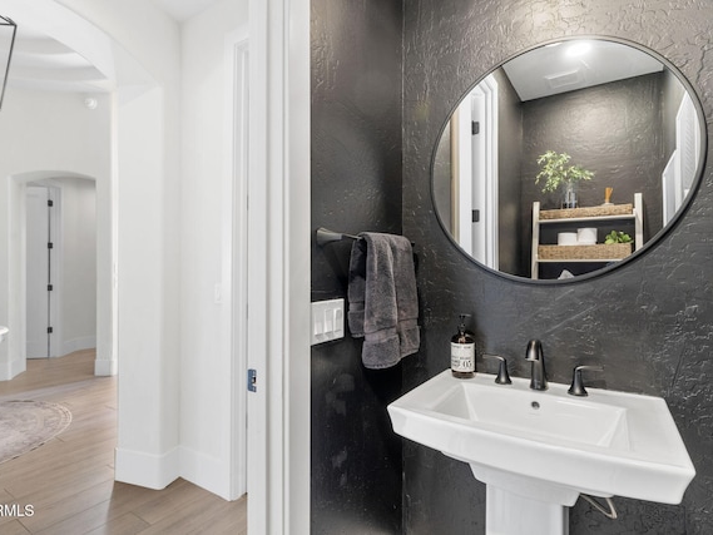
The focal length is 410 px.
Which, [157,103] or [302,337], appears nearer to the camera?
[302,337]

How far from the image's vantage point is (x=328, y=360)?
122cm

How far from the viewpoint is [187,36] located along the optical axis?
2250 mm

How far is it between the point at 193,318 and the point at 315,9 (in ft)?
5.56

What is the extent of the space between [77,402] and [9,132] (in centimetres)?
294

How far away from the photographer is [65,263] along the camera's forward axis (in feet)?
18.3

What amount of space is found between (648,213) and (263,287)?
1152mm

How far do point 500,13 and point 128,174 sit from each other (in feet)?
6.57

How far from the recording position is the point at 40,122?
4358 mm

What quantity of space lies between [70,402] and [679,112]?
452cm

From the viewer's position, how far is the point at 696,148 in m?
1.19

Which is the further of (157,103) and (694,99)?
(157,103)

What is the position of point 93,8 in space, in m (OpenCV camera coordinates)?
(-1.17, -1.15, 1.78)

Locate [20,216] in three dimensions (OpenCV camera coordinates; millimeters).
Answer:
(-3750, -573, 4439)

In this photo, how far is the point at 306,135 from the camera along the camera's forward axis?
3.69 feet

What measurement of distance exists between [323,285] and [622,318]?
0.92 meters

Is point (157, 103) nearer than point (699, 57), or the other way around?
point (699, 57)

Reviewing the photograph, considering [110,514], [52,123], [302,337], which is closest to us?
[302,337]

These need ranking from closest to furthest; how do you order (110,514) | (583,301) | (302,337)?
(302,337)
(583,301)
(110,514)

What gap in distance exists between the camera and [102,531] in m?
1.83

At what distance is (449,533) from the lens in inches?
59.3

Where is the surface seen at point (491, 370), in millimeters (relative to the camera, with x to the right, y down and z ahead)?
(476, 363, 1454)

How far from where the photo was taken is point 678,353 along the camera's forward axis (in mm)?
1203
